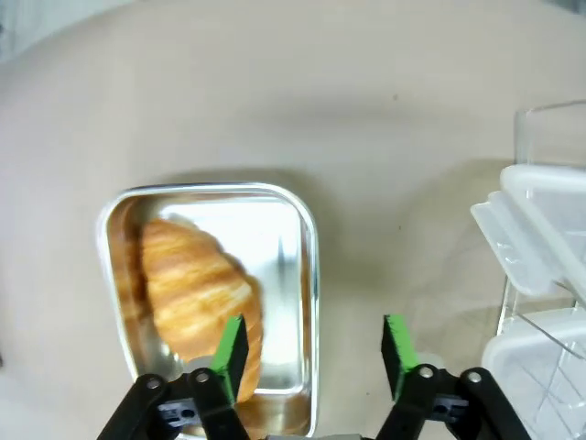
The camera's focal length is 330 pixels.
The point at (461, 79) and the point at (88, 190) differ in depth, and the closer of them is the point at (461, 79).
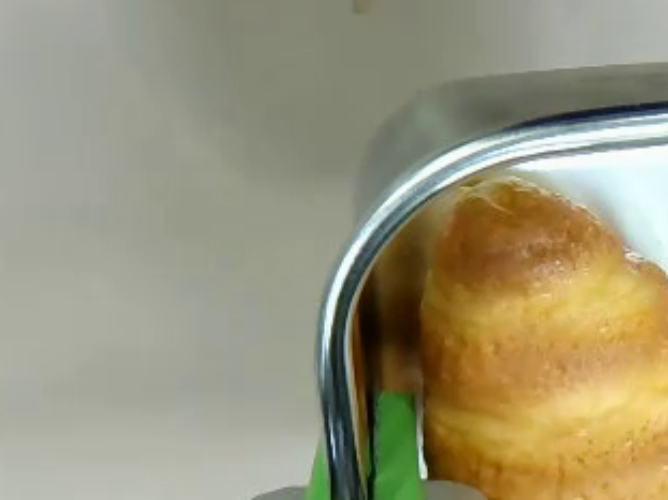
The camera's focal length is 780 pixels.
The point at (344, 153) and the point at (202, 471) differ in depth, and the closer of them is the point at (344, 153).
